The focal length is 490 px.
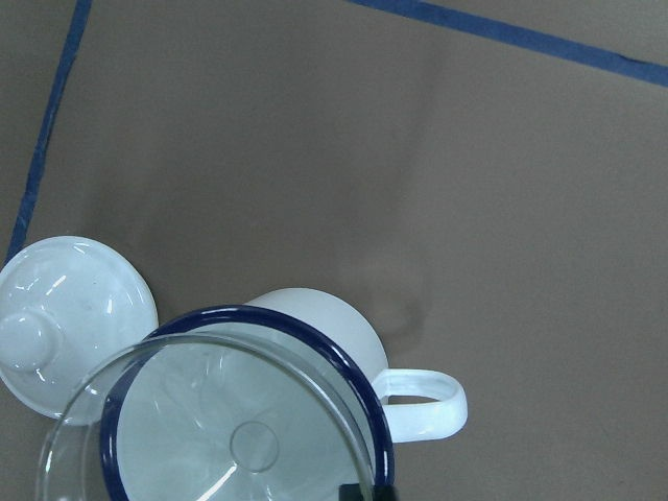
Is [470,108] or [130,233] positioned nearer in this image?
[470,108]

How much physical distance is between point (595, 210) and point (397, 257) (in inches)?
4.04

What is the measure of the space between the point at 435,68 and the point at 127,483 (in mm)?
238

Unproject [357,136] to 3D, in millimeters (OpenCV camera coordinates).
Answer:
(12, -63, 262)

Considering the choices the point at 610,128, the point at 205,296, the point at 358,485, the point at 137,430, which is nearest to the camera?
the point at 358,485

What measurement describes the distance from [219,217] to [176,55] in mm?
95

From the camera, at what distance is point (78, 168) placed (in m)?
0.288

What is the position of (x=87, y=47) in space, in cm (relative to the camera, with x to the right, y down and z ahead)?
(-14.5, -12.1, 28.4)

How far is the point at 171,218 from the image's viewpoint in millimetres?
280

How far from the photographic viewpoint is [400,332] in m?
0.263

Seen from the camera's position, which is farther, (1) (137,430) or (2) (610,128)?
(2) (610,128)

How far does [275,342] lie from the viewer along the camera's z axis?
6.91 inches

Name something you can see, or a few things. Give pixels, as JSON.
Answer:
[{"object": "funnel", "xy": [208, 416]}, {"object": "cup", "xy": [313, 307]}]

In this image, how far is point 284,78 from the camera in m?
0.267

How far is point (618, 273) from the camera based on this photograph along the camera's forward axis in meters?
0.245

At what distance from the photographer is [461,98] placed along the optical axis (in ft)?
0.831

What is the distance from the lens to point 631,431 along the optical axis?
24.8cm

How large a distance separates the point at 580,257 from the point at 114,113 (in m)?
0.270
